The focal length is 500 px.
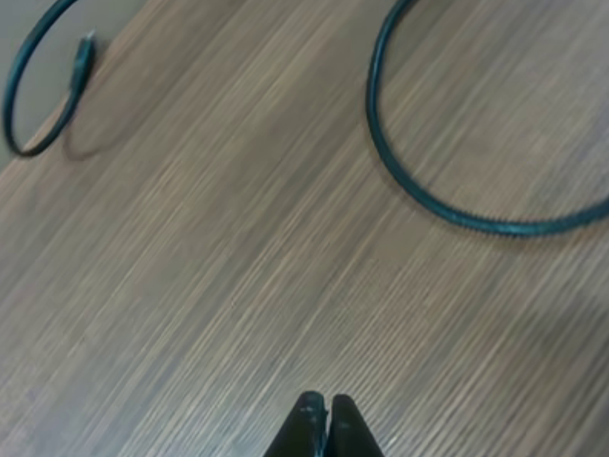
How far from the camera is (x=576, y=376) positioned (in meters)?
0.163

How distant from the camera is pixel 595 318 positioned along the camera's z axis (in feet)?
0.551

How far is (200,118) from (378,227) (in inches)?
5.50

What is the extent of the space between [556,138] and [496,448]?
0.125 metres

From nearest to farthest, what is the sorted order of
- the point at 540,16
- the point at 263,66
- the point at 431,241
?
the point at 431,241 < the point at 540,16 < the point at 263,66

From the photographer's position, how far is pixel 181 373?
232 mm

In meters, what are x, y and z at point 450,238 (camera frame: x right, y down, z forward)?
(0.060, 0.004, 0.203)

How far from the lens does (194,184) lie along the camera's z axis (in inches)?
11.02

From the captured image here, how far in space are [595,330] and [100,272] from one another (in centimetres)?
24.6

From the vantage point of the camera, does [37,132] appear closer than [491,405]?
No

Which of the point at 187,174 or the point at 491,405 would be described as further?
the point at 187,174

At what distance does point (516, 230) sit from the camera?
0.627ft

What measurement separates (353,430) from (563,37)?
216 millimetres

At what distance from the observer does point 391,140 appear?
23.6 centimetres

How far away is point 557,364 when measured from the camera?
0.167 meters

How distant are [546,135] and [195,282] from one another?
176 millimetres

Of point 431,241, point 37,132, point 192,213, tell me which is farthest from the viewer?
point 37,132

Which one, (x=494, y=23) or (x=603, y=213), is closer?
(x=603, y=213)

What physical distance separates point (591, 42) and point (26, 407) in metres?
0.328

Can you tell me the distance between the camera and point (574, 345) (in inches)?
6.59

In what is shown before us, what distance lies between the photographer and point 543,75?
0.215 m

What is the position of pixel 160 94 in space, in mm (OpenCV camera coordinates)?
(-92, -86, 327)

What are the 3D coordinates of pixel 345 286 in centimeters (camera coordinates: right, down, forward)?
(1.8, 2.5, 21.5)
